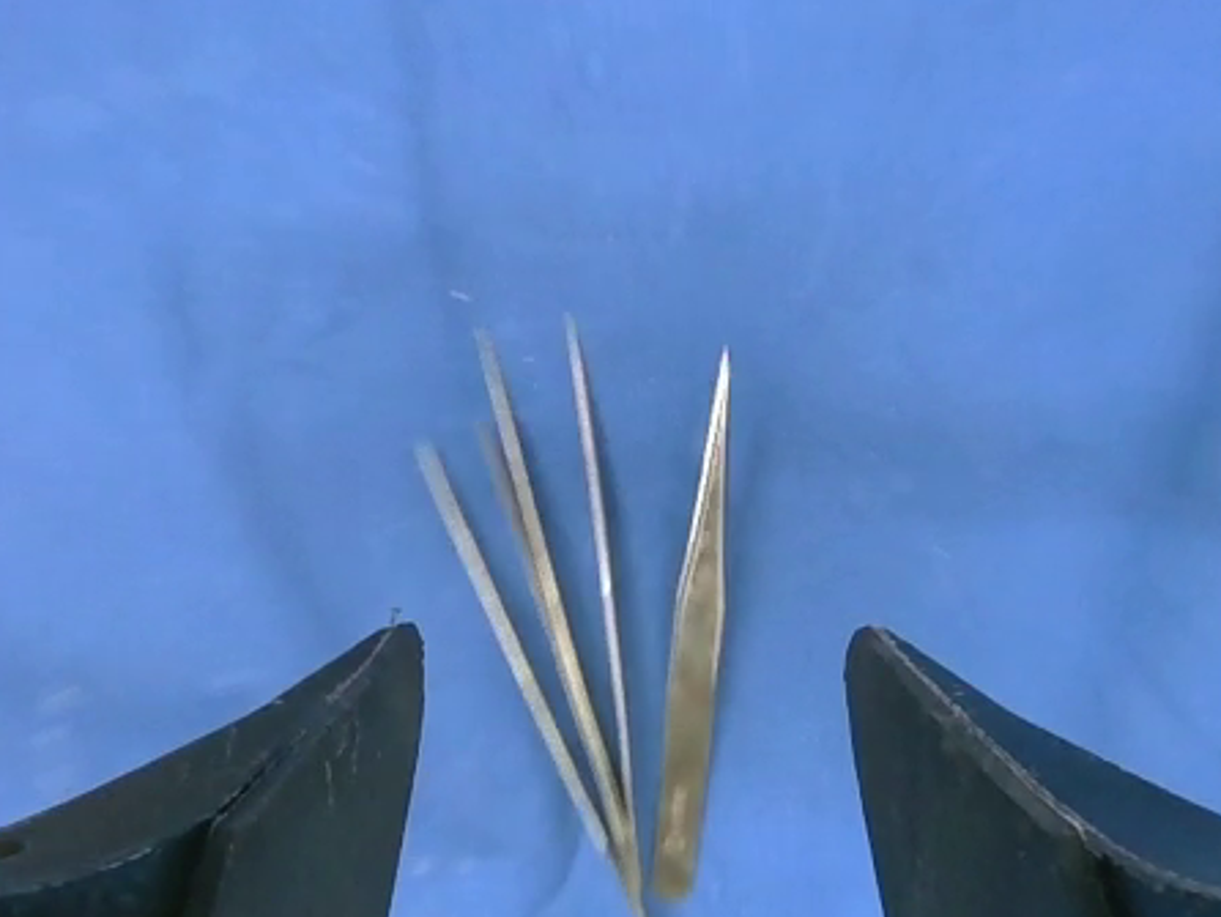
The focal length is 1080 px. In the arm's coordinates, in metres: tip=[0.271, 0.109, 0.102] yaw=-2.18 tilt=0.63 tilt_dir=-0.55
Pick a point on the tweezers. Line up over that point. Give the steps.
Tweezers: pixel (691, 633)
Spot straight below the gripper: (654, 516)
Offset right in the image ≈ 0.008 m
Offset up in the image ≈ -0.027 m
Image right, in the arm's axes = (cos(yaw), sin(yaw)) = (cos(-2.18), sin(-2.18)) = (-0.572, -0.820)
Image up, in the arm's axes = (-sin(yaw), cos(yaw)) = (0.820, -0.572)
Move = offset right × image right + offset up × image up = 0.008 × (-0.572, -0.820) + (-0.027) × (0.820, -0.572) = (-0.027, 0.009) m
Target = tip + move = (0.271, 0.109) + (-0.027, 0.009) = (0.244, 0.118) m
Distance to move = √((-0.027)² + 0.009²) = 0.028 m
Lined up to begin with (within 0.02 m)? 0.028 ≥ 0.02, so no
